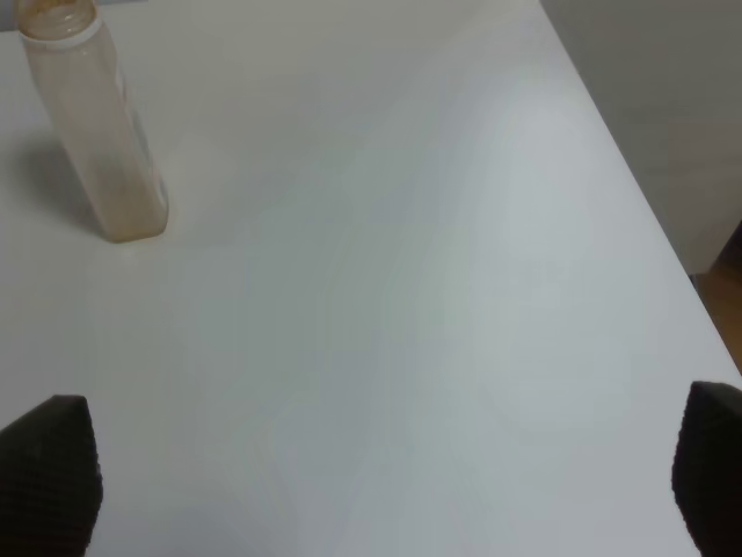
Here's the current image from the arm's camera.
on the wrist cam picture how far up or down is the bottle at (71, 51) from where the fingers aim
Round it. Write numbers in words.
up: four centimetres
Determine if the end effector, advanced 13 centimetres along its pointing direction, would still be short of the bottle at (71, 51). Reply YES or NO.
YES
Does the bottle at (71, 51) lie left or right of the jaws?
left
